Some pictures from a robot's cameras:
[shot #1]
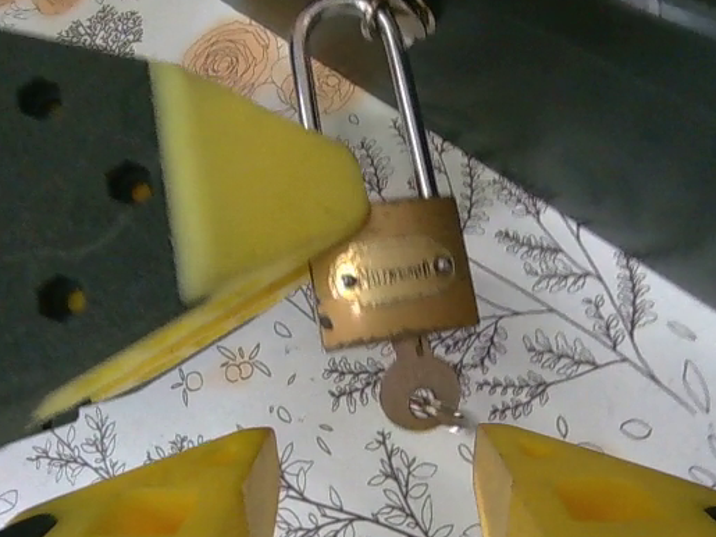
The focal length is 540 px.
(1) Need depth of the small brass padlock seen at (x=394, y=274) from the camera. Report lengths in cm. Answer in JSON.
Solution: {"answer_cm": 10}
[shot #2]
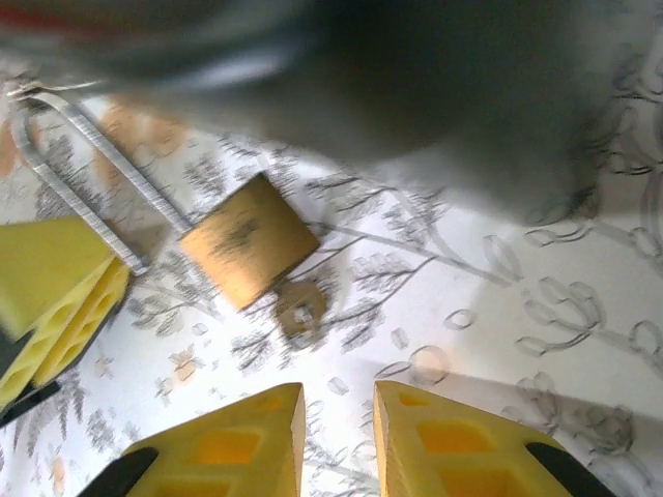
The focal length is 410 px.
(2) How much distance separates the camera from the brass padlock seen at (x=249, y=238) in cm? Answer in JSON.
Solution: {"answer_cm": 11}
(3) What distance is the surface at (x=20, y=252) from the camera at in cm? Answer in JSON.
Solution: {"answer_cm": 11}
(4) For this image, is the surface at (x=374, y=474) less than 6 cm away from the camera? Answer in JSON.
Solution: {"answer": false}
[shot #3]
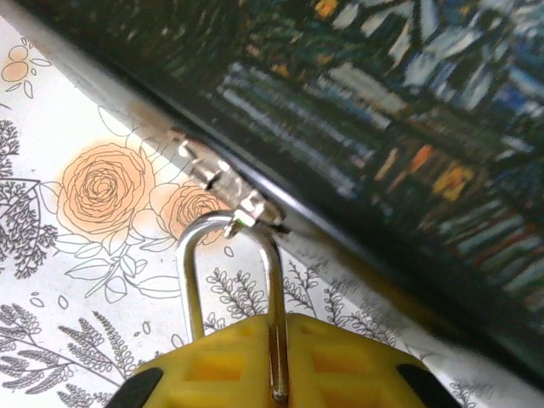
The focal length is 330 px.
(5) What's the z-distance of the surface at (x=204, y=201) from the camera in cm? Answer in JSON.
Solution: {"answer_cm": 13}
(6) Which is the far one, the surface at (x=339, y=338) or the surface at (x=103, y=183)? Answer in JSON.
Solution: {"answer": "surface at (x=103, y=183)"}
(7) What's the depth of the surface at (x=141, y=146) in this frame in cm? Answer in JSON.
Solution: {"answer_cm": 14}
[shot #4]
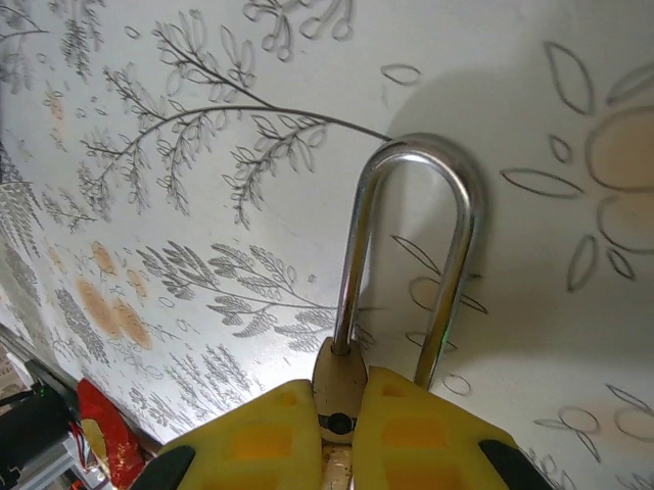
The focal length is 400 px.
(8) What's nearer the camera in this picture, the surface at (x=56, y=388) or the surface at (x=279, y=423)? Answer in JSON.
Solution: {"answer": "surface at (x=279, y=423)"}
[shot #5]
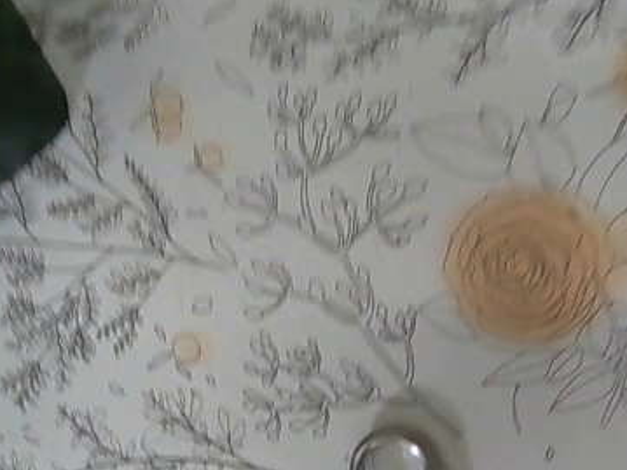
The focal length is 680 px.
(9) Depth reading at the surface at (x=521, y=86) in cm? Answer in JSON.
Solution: {"answer_cm": 17}
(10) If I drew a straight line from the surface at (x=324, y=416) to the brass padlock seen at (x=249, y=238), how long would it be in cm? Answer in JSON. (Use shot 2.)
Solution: {"answer_cm": 5}
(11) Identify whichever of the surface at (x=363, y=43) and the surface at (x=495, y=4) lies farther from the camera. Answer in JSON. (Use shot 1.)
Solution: {"answer": "surface at (x=363, y=43)"}
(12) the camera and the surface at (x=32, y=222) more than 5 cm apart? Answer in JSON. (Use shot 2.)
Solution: {"answer": true}
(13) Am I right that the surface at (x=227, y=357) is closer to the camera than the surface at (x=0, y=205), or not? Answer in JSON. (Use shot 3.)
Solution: {"answer": true}
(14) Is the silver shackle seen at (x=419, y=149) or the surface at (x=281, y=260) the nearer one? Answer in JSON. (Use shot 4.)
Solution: {"answer": "silver shackle seen at (x=419, y=149)"}
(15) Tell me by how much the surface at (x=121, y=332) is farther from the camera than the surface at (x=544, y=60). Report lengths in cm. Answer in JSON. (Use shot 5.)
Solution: {"answer_cm": 4}
